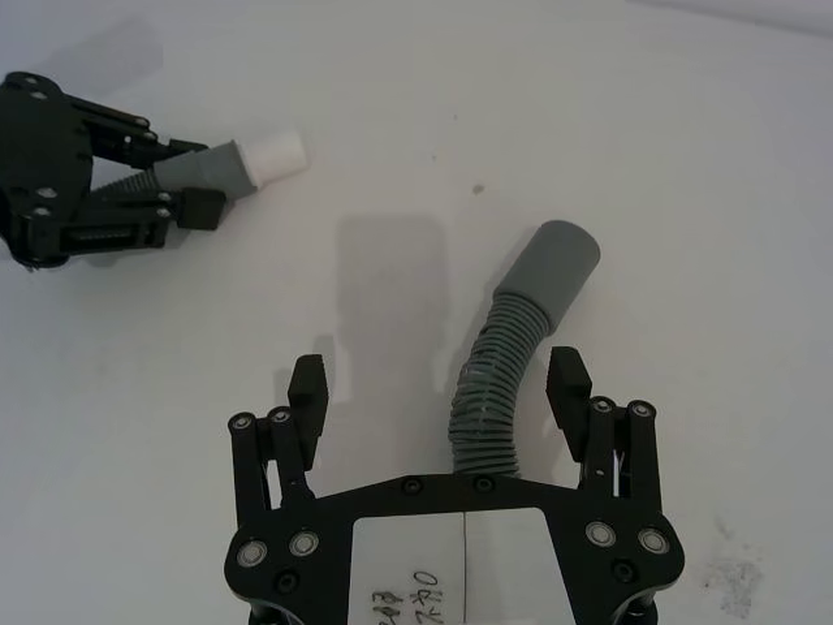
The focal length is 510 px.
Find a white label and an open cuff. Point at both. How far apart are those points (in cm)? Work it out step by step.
White label: pixel (456, 573), depth ≈ 9.9 cm
Open cuff: pixel (556, 264), depth ≈ 18.5 cm
Gap across the image ≈ 8.0 cm
Depth gap = 18.5 - 9.9 = 8.6 cm
Distance = √(gap across the image² + depth gap²) = √(8.0² + 8.6²) = 11.7 cm
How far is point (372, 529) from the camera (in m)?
0.108
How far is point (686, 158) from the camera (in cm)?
24.2
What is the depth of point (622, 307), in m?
0.212
